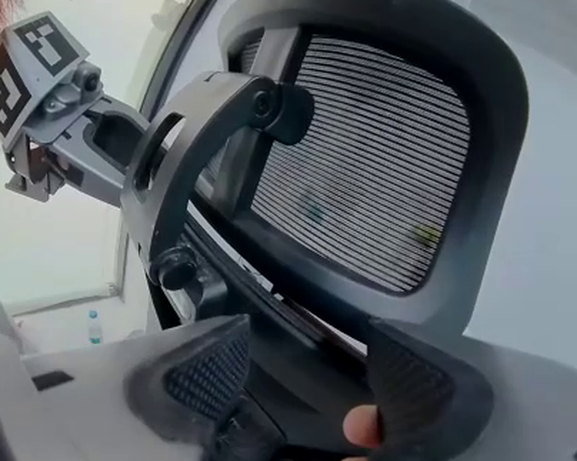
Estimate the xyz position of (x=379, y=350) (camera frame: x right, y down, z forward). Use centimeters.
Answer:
(3.6, 5.0, 7.9)

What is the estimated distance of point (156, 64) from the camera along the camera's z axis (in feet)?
1.942

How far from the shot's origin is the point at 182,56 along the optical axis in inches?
23.14

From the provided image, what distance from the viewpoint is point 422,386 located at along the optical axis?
0.054 meters

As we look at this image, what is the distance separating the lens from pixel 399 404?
0.065 m

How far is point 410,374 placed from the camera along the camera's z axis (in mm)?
60

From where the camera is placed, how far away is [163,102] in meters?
0.650

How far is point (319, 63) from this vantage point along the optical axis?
107 millimetres

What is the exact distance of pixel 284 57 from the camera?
11.5 centimetres

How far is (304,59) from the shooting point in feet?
0.369
